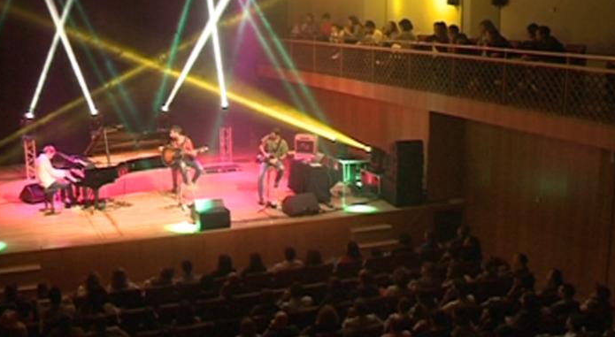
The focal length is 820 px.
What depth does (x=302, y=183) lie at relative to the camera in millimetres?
16689

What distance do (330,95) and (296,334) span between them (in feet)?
43.3

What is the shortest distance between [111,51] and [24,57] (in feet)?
7.09

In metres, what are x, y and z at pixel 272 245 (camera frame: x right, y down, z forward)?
(-0.62, 1.39, 14.73)

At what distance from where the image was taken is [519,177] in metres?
15.1

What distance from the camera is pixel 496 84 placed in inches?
539

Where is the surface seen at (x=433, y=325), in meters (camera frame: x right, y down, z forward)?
(1.39, 1.74, 9.10)

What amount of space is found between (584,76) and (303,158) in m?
7.49

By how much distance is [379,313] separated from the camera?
1022 cm

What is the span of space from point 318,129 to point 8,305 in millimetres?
12781

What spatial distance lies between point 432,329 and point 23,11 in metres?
14.7

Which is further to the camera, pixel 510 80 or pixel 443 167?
pixel 443 167

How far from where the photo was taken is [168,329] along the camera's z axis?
876cm

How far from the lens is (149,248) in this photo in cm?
1388

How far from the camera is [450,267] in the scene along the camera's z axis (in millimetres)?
11206

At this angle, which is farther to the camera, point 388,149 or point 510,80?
point 388,149

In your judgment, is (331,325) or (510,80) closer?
(331,325)

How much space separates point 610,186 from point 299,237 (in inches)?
212

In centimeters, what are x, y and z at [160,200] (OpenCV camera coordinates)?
(-301, 65, 1672)

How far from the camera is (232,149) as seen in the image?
21909mm

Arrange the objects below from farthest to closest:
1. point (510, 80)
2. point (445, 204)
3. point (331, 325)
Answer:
point (445, 204), point (510, 80), point (331, 325)

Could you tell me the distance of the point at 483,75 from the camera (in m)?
14.0

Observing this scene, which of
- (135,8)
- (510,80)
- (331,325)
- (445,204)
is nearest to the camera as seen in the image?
(331,325)
